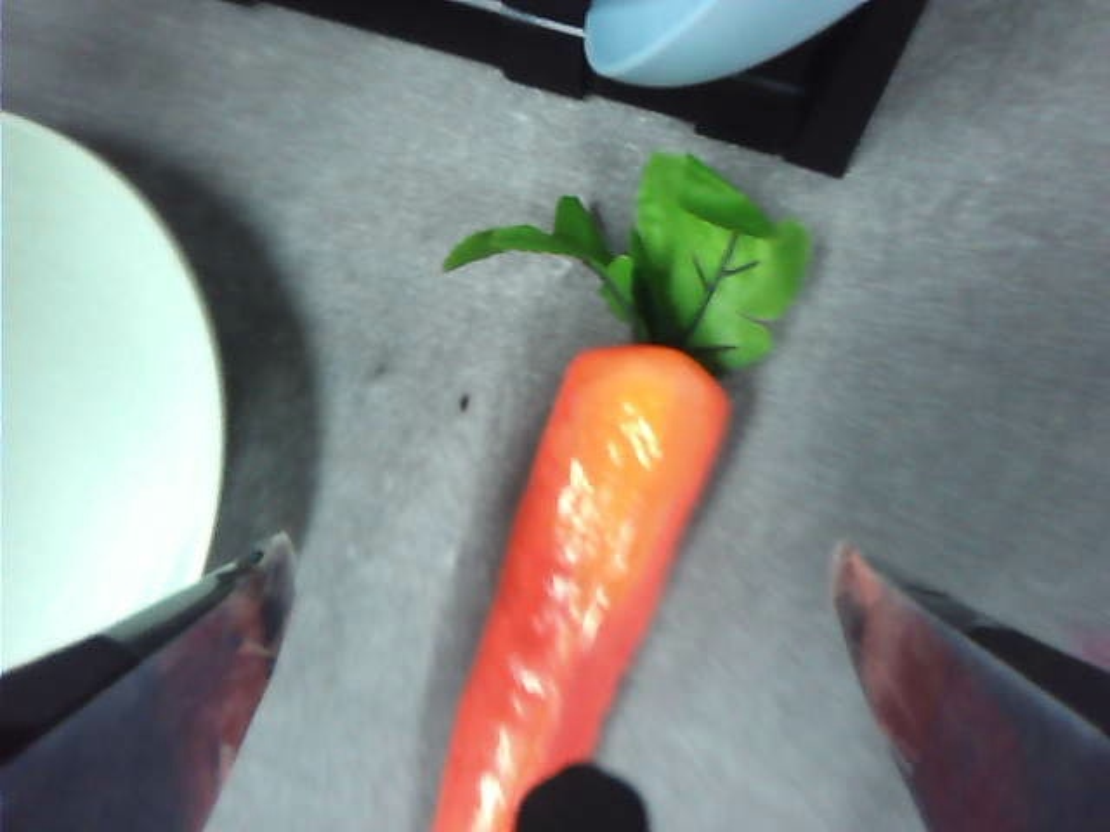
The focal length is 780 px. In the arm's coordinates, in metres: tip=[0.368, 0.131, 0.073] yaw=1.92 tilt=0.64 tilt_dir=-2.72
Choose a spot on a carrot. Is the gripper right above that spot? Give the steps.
Carrot: pixel (599, 522)
Where the gripper would land: (574, 574)
Offset right in the picture: about 0.005 m
Offset up in the picture: about 0.011 m
Picture right, in the arm's axes = (cos(yaw), sin(yaw)) = (cos(1.92), sin(1.92)) = (-0.342, 0.940)
Picture up, in the arm's axes = (-sin(yaw), cos(yaw)) = (-0.940, -0.342)
Move = offset right * picture right + offset up * picture up = 0.005 * (-0.342, 0.940) + 0.011 * (-0.940, -0.342) = (-0.012, 0.001) m
Goal = tip + move = (0.368, 0.131) + (-0.012, 0.001) = (0.356, 0.132) m
Distance to move = sqrt((-0.012)^2 + 0.001^2) = 0.012 m
Lined up (within 0.02 m)? 0.012 < 0.02, so yes
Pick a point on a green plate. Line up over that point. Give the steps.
Green plate: pixel (87, 383)
Where the gripper would land: (574, 574)
Offset right in the picture: about -0.131 m
Offset up in the picture: about 0.051 m
Picture right, in the arm's axes = (cos(yaw), sin(yaw)) = (cos(1.92), sin(1.92)) = (-0.342, 0.940)
Picture up, in the arm's axes = (-sin(yaw), cos(yaw)) = (-0.940, -0.342)
Move = offset right * picture right + offset up * picture up = -0.131 * (-0.342, 0.940) + 0.051 * (-0.940, -0.342) = (-0.003, -0.141) m
Goal = tip + move = (0.368, 0.131) + (-0.003, -0.141) = (0.365, -0.010) m
Distance to move = sqrt((-0.003)^2 + (-0.141)^2) = 0.141 m
Lined up before the move (within 0.02 m)? 0.141 >= 0.02, so no
